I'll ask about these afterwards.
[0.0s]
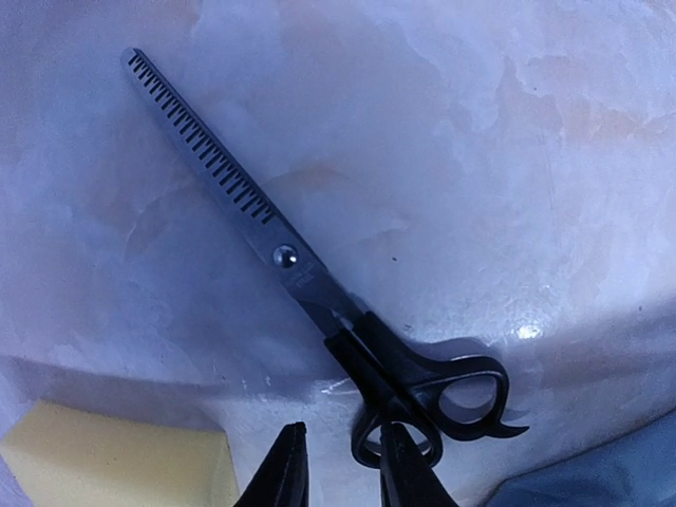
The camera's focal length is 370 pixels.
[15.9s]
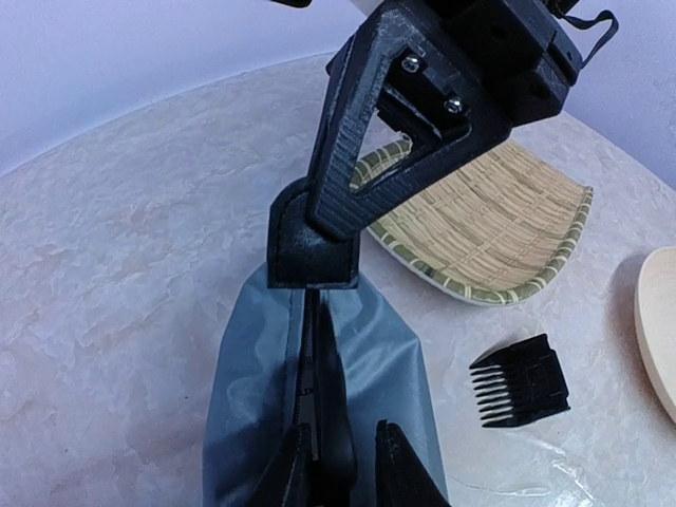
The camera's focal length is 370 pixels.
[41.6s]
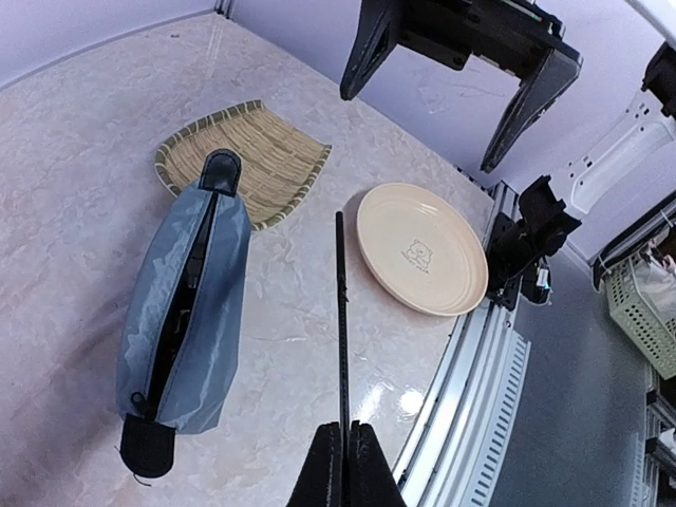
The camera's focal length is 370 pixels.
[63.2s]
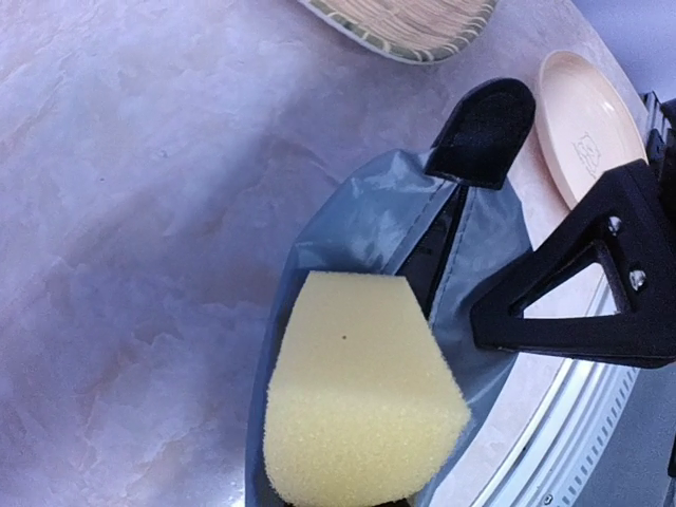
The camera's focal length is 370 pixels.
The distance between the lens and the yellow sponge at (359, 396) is 54 mm.
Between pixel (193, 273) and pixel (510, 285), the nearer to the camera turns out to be pixel (510, 285).
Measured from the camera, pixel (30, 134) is 153 mm away.
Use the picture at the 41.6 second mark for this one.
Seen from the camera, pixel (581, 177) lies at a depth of 378 mm.
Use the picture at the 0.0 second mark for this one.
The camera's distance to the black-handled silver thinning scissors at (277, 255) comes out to 93 mm.
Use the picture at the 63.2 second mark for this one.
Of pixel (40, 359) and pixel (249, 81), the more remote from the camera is pixel (249, 81).
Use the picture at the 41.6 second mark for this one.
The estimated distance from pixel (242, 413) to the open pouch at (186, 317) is 112 mm.
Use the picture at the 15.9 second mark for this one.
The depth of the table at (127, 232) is 277 mm.
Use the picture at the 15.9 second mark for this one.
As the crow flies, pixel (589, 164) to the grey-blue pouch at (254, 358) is 444 mm.
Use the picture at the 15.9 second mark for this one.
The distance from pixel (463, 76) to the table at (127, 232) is 276 mm.
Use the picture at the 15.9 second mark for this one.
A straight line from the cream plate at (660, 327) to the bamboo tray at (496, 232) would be 166 mm long.
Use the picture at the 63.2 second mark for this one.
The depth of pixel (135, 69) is 178 mm.
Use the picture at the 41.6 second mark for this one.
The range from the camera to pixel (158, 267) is 241 mm.
